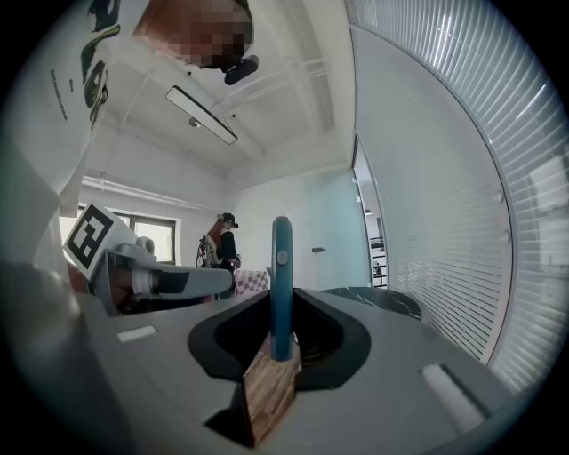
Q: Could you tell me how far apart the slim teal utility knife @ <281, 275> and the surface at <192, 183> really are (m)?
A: 3.43m
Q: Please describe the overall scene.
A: The wide-angle view shows a bright indoor room with white walls, a white ceiling and translucent panels on the right. A gripper with black jaws is in the foreground, holding a slim teal object. One person is partly visible close by at the upper left, and another person wearing a dark cap stands in the background.
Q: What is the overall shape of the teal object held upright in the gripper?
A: It is long and slender with a rounded top end.
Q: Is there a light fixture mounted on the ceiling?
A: Yes, there is.
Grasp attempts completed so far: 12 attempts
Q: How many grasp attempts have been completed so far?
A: So far, 12 grasp attempts have been completed.
